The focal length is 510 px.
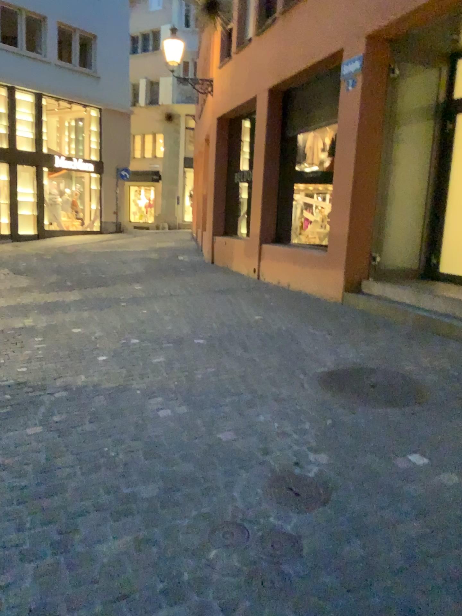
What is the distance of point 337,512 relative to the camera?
207 cm

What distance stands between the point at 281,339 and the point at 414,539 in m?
2.77

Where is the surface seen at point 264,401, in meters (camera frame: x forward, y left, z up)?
(3.18, -0.22, -0.63)

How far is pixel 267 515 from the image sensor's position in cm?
206

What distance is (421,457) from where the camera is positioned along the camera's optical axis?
2.51 metres

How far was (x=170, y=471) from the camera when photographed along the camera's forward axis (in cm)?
237

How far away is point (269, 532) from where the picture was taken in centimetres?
196

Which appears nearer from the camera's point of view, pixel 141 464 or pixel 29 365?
pixel 141 464

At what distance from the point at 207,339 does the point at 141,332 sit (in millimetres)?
697

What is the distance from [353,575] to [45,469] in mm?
1437

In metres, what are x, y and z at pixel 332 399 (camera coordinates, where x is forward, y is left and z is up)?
(3.22, -0.65, -0.62)

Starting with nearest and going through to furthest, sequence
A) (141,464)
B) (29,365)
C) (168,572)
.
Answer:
1. (168,572)
2. (141,464)
3. (29,365)

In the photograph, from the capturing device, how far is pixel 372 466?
2.42 metres

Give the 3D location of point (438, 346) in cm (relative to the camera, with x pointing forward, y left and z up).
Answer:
(444, -181, -40)

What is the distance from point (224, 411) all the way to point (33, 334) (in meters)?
2.65

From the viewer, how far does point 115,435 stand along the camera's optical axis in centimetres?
271

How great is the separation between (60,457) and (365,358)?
2.48 meters

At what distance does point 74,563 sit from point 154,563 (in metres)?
0.28

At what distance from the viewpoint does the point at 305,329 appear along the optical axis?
196 inches

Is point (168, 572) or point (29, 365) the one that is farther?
point (29, 365)

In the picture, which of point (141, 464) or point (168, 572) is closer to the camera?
point (168, 572)

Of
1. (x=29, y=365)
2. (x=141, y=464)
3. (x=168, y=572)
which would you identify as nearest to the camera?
(x=168, y=572)

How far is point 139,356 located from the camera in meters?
4.15
